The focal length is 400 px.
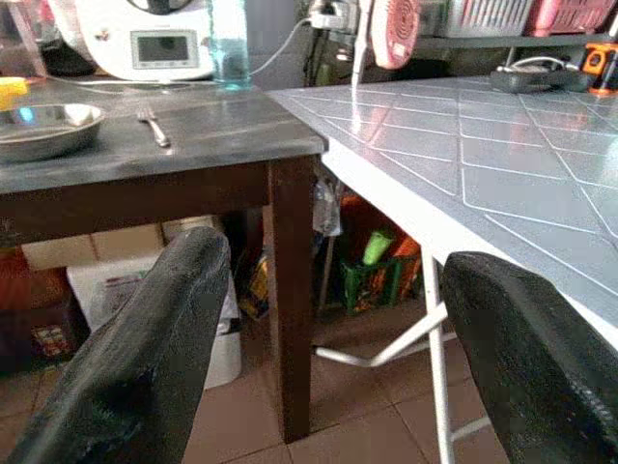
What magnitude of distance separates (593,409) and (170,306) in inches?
2.64

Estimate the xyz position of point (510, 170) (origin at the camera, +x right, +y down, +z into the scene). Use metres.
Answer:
(0.213, -0.064, 0.413)

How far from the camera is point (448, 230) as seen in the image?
0.32m

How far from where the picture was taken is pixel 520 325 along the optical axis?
0.07m

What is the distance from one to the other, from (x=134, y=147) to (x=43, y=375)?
36.86 inches

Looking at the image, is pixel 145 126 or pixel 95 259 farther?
pixel 95 259

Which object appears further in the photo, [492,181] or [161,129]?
[161,129]

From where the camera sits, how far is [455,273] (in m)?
0.10

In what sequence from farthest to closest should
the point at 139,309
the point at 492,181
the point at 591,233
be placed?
the point at 492,181 > the point at 591,233 > the point at 139,309

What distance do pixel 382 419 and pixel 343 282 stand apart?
364 mm

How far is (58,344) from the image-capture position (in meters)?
1.07

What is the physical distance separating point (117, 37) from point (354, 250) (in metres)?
0.74

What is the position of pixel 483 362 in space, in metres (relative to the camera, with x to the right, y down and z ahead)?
(0.037, 0.028, 0.083)

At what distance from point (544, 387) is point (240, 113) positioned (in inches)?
23.84

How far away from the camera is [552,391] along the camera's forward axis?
62 millimetres

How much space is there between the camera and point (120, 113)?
0.61 meters

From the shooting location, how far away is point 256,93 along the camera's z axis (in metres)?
0.73

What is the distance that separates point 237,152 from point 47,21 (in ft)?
2.33

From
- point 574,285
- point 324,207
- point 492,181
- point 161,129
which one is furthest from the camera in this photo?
point 324,207

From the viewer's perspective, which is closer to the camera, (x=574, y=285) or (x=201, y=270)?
(x=201, y=270)

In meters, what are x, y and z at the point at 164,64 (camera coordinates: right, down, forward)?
(-0.287, -0.325, 0.760)

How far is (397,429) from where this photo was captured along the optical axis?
93.1cm

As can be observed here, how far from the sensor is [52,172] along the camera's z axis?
1.340ft
